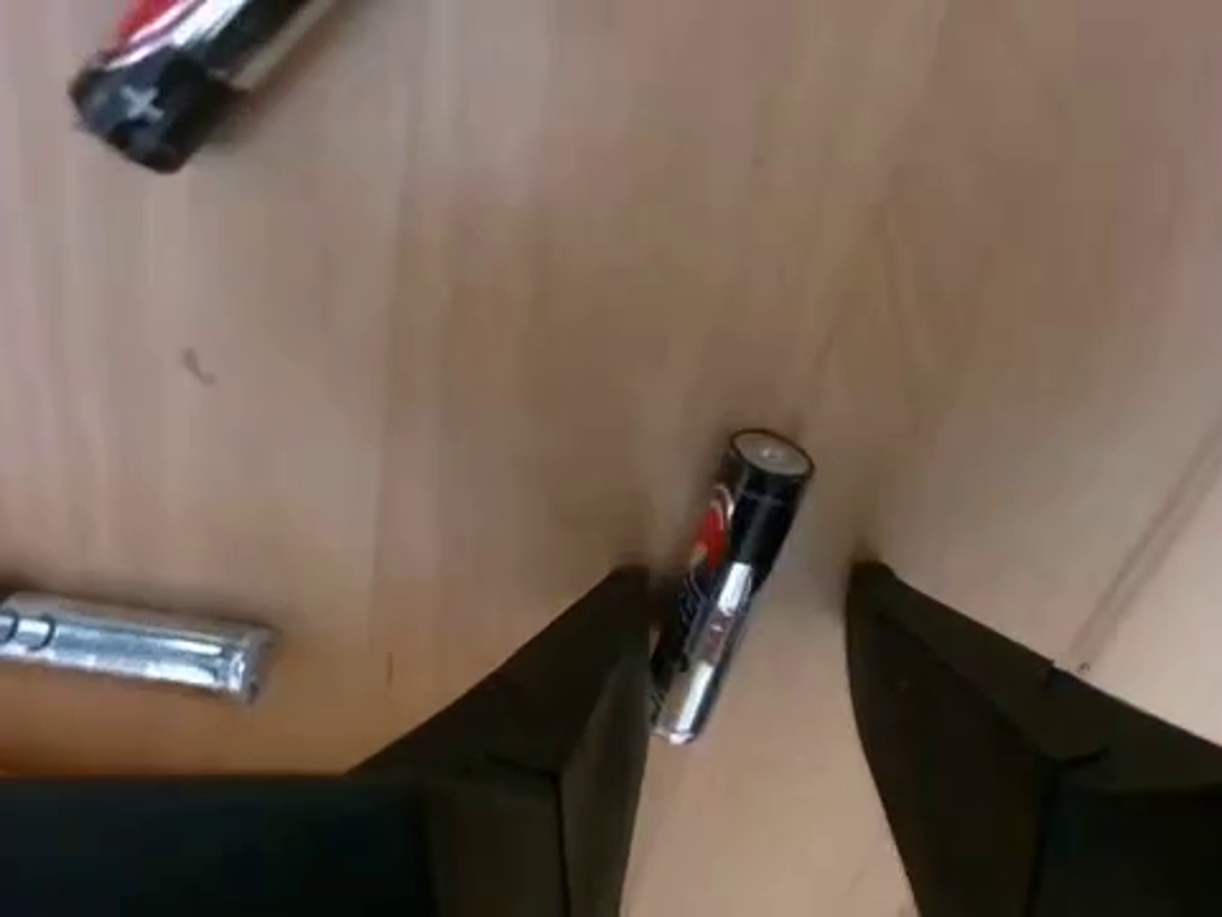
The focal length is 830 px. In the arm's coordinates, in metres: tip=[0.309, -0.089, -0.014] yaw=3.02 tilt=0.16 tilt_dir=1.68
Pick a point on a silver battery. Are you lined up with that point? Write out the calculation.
Silver battery: at (752, 497)
Spot straight below the gripper: (753, 611)
Gap right in the image ≈ -0.002 m
Gap up in the image ≈ 0.024 m
Image right, in the arm's axes = (cos(yaw), sin(yaw)) = (cos(3.02), sin(3.02)) = (-0.993, 0.121)
Image up, in the arm's axes = (-sin(yaw), cos(yaw)) = (-0.121, -0.993)
Move = gap right × image right + gap up × image up = -0.002 × (-0.993, 0.121) + 0.024 × (-0.121, -0.993) = (-0.001, -0.024) m
Goal = tip + move = (0.309, -0.089) + (-0.001, -0.024) = (0.308, -0.113) m
Length of the move = √((-0.001)² + (-0.024)²) = 0.024 m
Lined up (within 0.02 m)? 0.024 ≥ 0.02, so no
